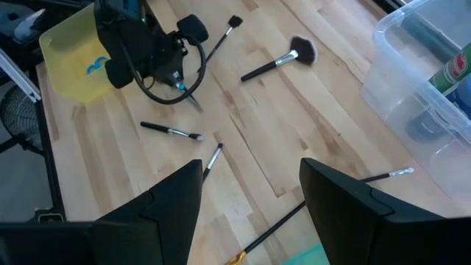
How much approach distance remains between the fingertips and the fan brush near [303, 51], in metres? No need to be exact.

0.38 metres ahead.

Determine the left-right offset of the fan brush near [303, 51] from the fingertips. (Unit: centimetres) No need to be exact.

Estimate: 12 centimetres right.

